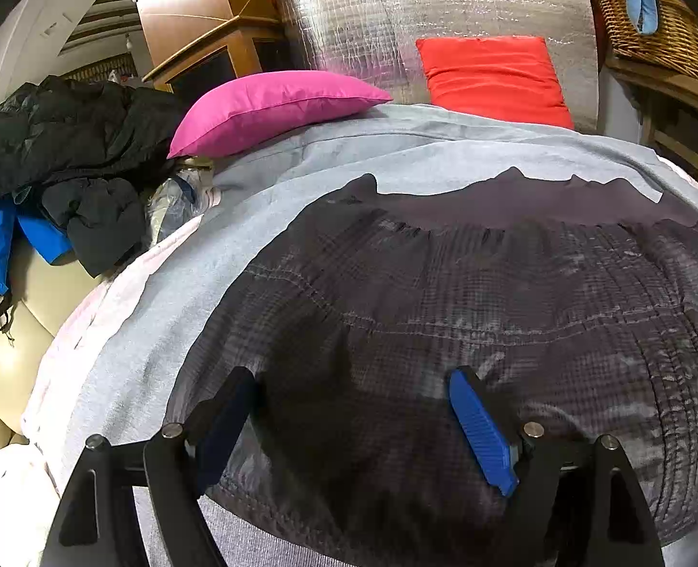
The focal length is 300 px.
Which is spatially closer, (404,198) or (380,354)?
(380,354)

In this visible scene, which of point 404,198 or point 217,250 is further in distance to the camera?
point 217,250

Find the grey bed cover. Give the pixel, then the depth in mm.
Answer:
(399, 153), 449 mm

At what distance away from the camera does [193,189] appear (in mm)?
550

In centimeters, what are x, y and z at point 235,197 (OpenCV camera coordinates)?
(-22.8, -17.2, 54.3)

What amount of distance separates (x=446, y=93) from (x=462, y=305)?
734mm

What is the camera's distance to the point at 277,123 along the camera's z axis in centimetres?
46.9

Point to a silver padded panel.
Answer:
(424, 13)

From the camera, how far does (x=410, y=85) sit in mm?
799

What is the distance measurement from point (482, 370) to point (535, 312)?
41mm

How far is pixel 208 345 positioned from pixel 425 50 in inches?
37.04

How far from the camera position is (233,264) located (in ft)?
1.05

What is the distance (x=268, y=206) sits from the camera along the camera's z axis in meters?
0.43

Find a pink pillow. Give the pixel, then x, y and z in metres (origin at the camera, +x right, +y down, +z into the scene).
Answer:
(269, 105), at (-0.137, -0.308, 0.428)

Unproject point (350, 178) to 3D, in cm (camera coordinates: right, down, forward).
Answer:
(0.2, -16.1, 43.0)

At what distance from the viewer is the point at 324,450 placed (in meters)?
0.10

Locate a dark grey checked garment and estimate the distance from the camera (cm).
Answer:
(495,297), 13.4 cm

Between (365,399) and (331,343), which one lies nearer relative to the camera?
(365,399)

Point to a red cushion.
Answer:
(490, 76)

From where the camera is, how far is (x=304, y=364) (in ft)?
0.40

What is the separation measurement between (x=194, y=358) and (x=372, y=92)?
0.51 m

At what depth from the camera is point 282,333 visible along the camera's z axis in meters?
0.14
